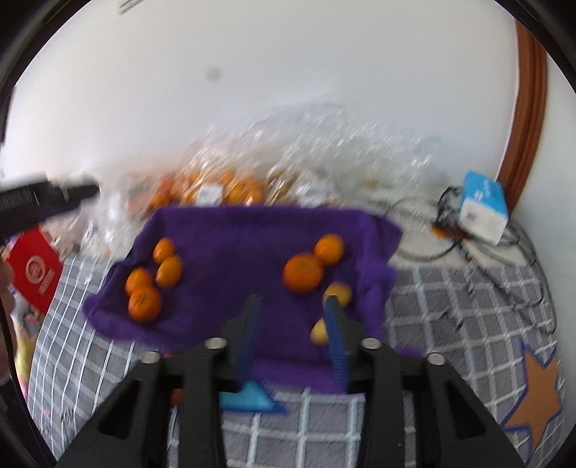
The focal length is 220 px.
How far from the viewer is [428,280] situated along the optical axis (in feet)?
0.746

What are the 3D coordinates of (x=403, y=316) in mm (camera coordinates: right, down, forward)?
(118, 76, 206)

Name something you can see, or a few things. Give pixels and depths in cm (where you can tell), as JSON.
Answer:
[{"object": "purple cloth", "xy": [245, 234], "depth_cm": 30.4}, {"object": "small yellow fruit", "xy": [340, 292]}, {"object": "blue-and-white box", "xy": [482, 209]}]

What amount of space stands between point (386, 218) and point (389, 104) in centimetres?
21.6

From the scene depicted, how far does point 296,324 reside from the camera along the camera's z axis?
0.691 ft

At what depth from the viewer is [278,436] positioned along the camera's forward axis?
0.455 feet

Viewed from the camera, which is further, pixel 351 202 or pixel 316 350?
pixel 351 202

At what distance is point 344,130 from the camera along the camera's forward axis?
0.992 feet

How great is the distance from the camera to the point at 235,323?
0.290 ft

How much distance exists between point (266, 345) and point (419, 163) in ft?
1.087

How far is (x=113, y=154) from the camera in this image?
0.410m

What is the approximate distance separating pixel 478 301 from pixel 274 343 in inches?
9.99

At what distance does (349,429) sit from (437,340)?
0.406 ft

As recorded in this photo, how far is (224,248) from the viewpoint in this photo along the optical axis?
29.0 cm

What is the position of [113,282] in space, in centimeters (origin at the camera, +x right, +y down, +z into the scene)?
(-23.9, 5.0, 22.2)

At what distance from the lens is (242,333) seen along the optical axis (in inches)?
3.25

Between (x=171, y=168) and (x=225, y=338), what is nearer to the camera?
(x=225, y=338)

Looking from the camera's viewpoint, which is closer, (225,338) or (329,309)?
(225,338)
